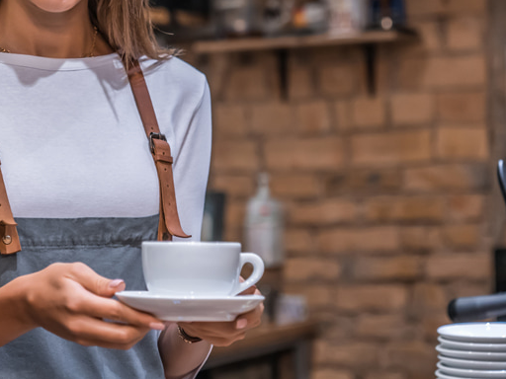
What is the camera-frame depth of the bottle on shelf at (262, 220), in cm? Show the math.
Opposite edges: (265, 172), (265, 267)
True size across the view ≈ 34.5 cm
Size in the image = 267 - 172 = 95 px
Focal length ≈ 930 px
Depth = focal length · true size / size in the image = 930 · 34.5 / 95 = 337.7 cm
